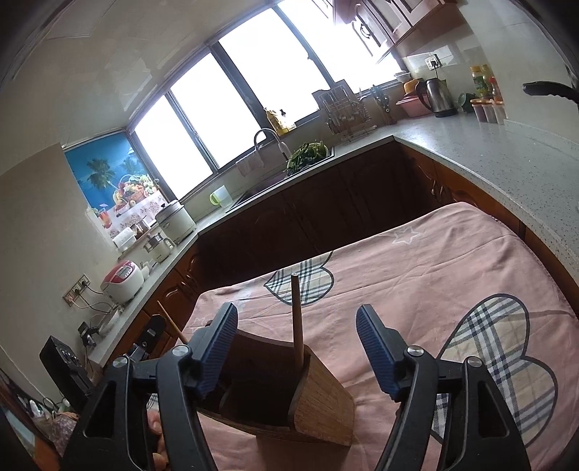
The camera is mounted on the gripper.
What's the distance to the point at [293, 246] from the camera position (cm)? Tell me briefly. -> Maybe 146 centimetres.
What's the range from the camera to the point at [192, 307] (cm)? Tell me briefly. -> Maybe 128 centimetres.
Which of these is closer to the viewer: the point at [164, 146] or the point at [335, 426]? Answer in a sentence. -> The point at [335, 426] is closer to the camera.
How far from the camera would you say the point at [131, 266] is (cm)? Tell me briefly. -> 113 centimetres or so.
the depth at the point at [145, 134] (cm)? Tell me briefly. -> 185 centimetres.
Checking: how far is the point at [316, 365] from my camera right now (cm)? Tell me briefly. -> Maybe 17 centimetres.
